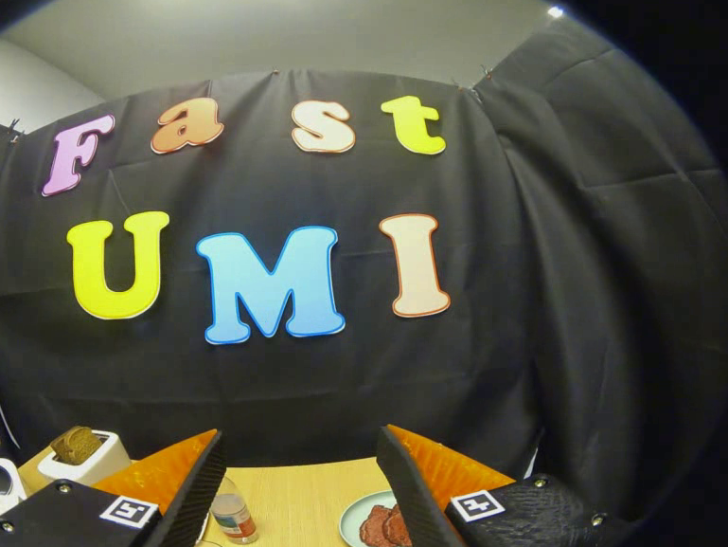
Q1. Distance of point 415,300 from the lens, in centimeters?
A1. 77.9 cm

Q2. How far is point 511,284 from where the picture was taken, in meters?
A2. 0.843 m

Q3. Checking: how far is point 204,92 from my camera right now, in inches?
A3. 29.1 in

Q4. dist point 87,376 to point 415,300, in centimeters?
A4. 93.9 cm

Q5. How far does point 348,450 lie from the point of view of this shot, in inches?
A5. 26.6 in

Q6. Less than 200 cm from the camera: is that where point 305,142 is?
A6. yep

